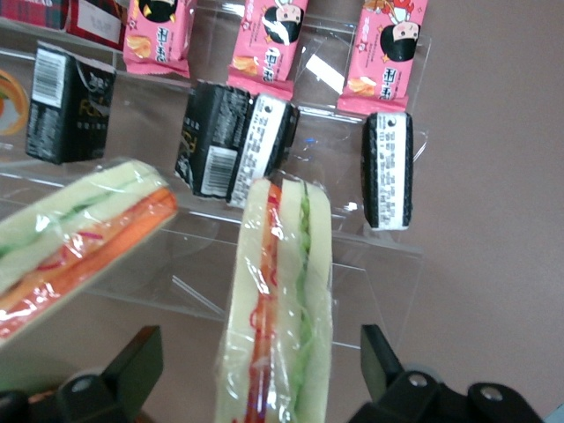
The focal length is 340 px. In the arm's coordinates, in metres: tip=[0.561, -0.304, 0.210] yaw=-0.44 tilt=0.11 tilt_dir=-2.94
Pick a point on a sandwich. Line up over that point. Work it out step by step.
Sandwich: pixel (278, 308)
Spot straight below the gripper: (265, 326)
Error right in the picture ≈ 0.005 m
Error up in the picture ≈ 0.005 m
Picture right, in the arm's axes = (cos(yaw), sin(yaw)) = (cos(-0.44), sin(-0.44)) = (0.905, -0.426)
Picture up, in the arm's axes = (-sin(yaw), cos(yaw)) = (0.426, 0.905)
Move = error right × picture right + error up × picture up = 0.005 × (0.905, -0.426) + 0.005 × (0.426, 0.905) = (0.007, 0.002) m
Goal = tip + move = (0.561, -0.304) + (0.007, 0.002) = (0.568, -0.302) m
Distance to move = √(0.007² + 0.002²) = 0.007 m
Lined up before the move (within 0.02 m)? 0.007 < 0.02, so yes
